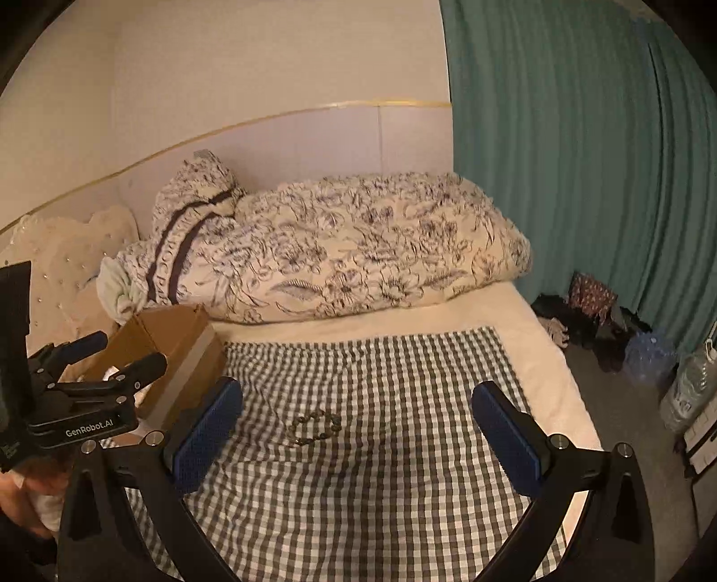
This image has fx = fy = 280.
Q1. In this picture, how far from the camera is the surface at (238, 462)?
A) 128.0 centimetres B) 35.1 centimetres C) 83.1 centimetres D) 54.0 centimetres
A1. B

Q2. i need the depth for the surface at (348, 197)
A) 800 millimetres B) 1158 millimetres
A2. A

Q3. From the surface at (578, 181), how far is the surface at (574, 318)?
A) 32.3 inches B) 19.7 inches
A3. A

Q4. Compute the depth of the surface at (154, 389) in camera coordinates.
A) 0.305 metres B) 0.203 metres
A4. A

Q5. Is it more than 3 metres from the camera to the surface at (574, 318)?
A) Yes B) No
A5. B

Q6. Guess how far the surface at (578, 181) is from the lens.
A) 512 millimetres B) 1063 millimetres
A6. B

